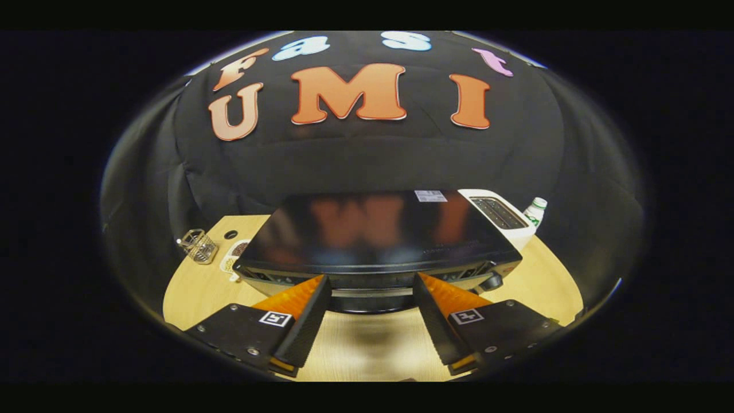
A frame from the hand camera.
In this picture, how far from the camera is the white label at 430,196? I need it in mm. 342 mm
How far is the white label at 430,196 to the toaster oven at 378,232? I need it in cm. 15.3 cm
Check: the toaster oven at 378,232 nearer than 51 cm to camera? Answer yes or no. Yes
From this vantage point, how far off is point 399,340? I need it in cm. 25.8 cm
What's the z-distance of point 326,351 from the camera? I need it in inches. 9.4 in
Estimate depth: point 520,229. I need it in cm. 29.9 cm
